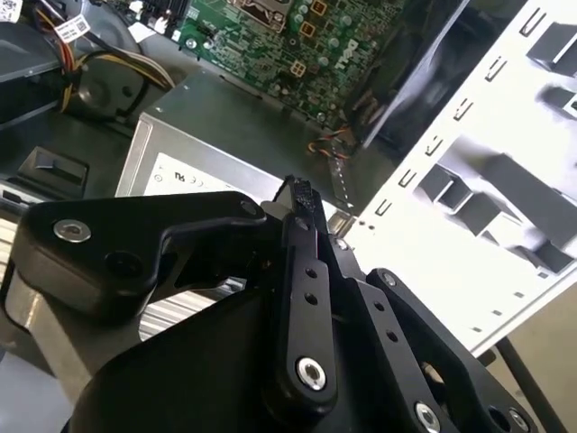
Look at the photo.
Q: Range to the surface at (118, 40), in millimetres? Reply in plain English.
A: The depth is 316 millimeters.
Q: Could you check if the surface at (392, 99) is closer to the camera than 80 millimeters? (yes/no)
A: no
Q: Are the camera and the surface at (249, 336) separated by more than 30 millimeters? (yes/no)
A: yes
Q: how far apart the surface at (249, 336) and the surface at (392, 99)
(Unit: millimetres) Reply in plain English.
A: Around 162 millimeters.
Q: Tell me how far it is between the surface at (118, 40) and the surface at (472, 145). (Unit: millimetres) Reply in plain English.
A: I'd say 355 millimeters.
